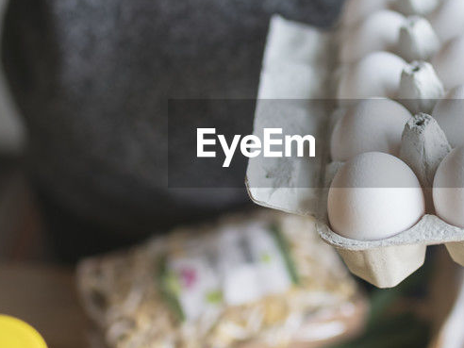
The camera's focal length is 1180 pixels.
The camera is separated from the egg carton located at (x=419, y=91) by 55.8 cm.
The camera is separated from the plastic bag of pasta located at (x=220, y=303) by 71.3 cm.
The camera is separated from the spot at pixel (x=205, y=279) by 72.7 cm.
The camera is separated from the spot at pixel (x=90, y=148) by 84.0 cm.
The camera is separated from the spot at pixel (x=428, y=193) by 53.1 cm.
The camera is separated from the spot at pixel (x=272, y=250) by 74.8 cm.
